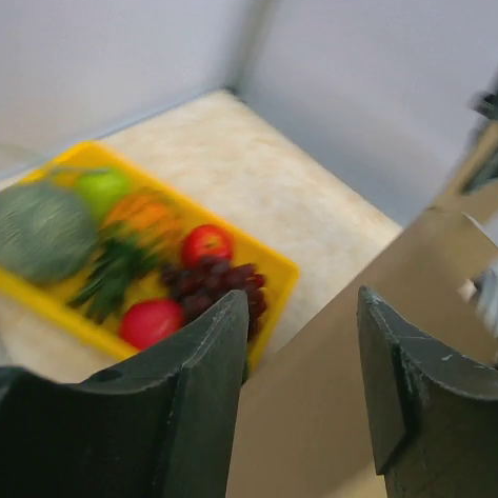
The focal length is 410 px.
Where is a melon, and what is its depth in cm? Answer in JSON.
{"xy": [38, 230], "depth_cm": 43.2}
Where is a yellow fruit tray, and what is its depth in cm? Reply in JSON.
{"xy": [45, 300], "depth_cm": 44.3}
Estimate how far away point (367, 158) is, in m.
0.913
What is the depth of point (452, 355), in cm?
8.7
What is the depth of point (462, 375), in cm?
7.2
